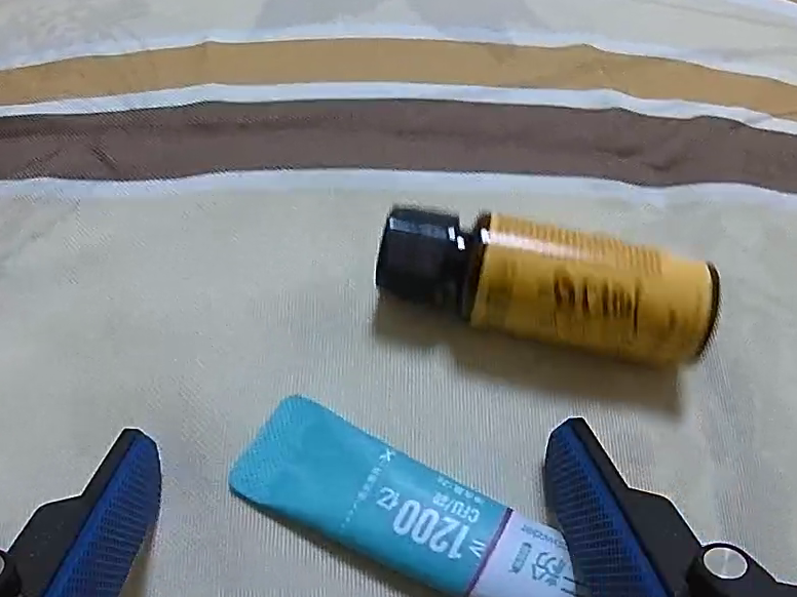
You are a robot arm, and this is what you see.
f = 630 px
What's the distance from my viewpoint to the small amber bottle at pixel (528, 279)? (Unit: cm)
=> about 12.1 centimeters
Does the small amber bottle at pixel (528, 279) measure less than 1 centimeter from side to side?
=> no
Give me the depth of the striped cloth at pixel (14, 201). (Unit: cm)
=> about 16.0 centimeters
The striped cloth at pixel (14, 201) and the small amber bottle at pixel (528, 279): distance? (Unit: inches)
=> about 5.4 inches
